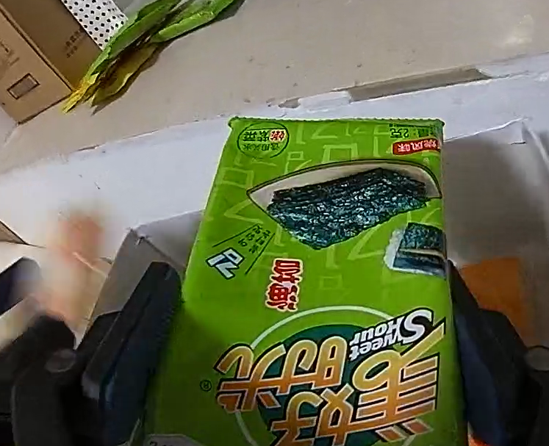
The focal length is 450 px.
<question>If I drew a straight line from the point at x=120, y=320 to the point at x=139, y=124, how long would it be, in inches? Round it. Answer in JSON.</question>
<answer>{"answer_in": 14}</answer>
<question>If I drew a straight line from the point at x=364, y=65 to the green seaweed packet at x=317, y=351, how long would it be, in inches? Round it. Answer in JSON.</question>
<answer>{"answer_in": 9}</answer>
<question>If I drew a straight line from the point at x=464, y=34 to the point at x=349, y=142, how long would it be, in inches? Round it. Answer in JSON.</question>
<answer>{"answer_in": 7}</answer>
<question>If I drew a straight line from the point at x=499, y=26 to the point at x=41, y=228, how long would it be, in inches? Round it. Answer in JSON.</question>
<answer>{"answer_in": 35}</answer>
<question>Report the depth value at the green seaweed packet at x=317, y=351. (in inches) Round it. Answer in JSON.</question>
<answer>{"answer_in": 4}</answer>
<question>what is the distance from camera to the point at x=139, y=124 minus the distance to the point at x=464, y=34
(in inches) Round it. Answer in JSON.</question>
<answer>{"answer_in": 7}</answer>
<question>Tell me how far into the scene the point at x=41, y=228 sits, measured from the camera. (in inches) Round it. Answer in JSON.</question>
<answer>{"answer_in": 33}</answer>
